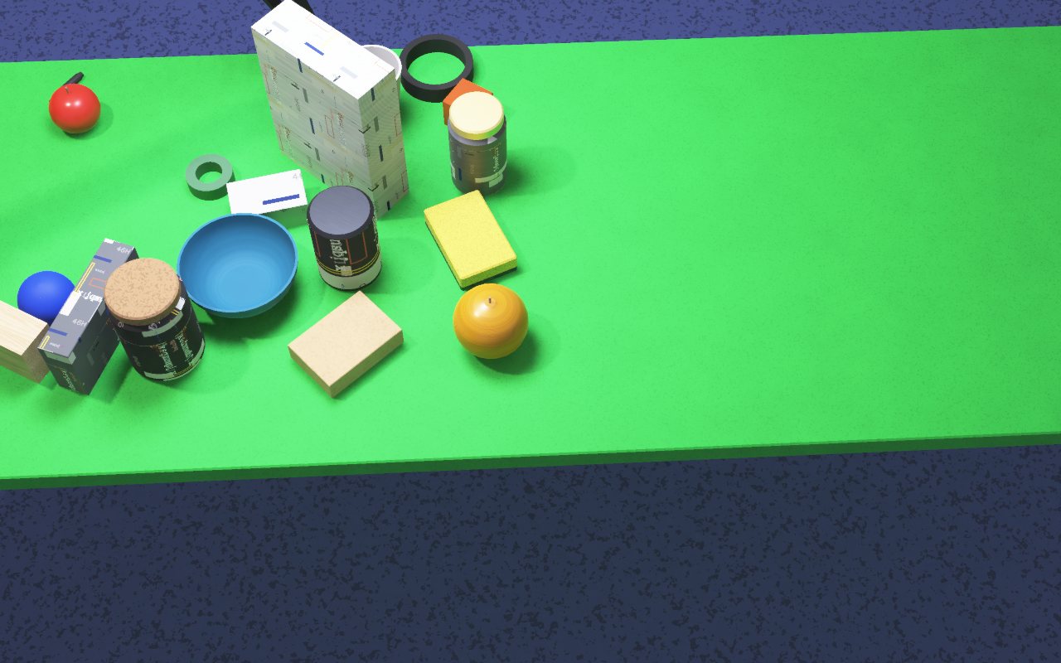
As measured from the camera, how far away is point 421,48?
1.77 m

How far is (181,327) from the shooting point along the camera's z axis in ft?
4.82

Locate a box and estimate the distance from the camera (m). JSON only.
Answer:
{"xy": [346, 343], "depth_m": 1.526}

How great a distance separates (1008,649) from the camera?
2.07 m

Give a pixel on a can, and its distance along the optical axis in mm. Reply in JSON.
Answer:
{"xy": [345, 237], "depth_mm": 1503}

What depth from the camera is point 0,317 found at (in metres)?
1.50

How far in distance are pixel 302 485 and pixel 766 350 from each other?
36.85 inches

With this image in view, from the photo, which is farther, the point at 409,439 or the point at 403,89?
the point at 403,89

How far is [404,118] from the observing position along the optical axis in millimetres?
1730

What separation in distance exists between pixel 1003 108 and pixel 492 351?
743mm

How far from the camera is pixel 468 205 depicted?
162.6cm

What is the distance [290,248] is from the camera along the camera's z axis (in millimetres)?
1580

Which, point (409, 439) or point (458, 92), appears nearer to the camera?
point (409, 439)

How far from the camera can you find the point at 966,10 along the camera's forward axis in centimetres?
275.7

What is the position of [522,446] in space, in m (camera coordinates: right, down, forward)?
(-0.008, 0.124, 1.491)

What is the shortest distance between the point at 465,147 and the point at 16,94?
605 millimetres

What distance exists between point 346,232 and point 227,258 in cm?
18.6

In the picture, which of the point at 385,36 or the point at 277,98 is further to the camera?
the point at 385,36

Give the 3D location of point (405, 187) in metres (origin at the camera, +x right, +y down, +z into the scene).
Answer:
(-0.149, -0.172, 1.655)
